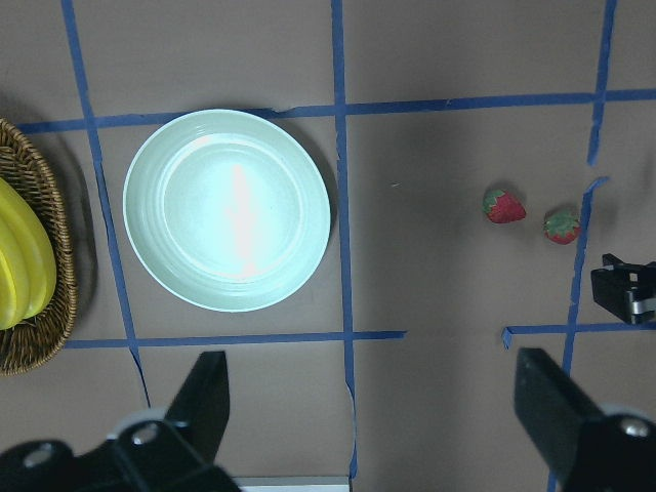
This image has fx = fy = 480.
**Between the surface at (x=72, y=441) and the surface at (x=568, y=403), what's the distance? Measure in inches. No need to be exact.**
Roughly 24 inches in a straight line.

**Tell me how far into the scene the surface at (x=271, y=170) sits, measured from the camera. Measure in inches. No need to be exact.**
That's 18 inches.

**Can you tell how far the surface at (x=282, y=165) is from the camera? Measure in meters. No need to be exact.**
Around 0.45 meters.

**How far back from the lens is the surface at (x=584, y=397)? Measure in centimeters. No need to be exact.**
That's 11 centimeters.

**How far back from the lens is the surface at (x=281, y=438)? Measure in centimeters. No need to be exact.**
56 centimeters from the camera.

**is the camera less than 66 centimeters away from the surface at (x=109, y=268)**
yes

